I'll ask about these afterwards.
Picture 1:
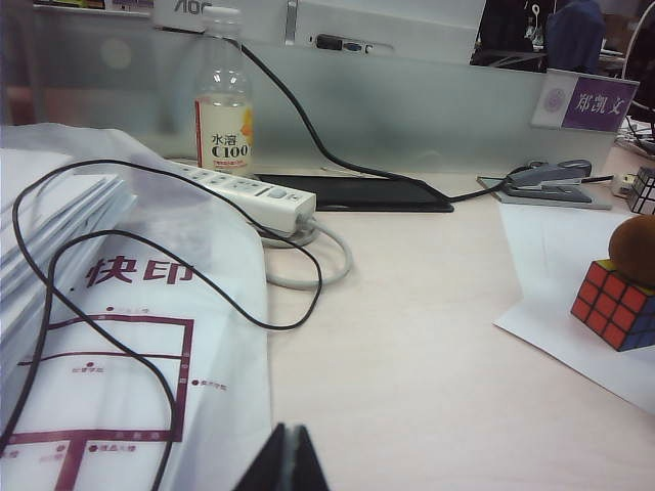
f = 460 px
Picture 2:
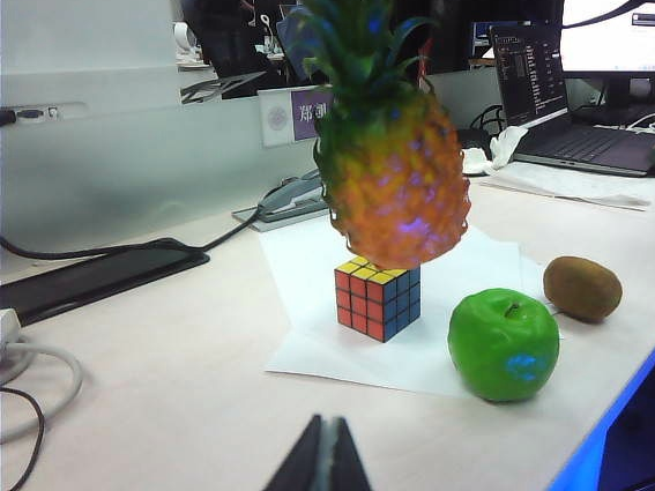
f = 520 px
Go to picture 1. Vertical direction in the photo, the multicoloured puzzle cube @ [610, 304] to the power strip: up.
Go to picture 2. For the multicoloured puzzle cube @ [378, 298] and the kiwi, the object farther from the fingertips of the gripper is the kiwi.
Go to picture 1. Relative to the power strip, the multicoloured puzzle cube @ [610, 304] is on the right in the image.
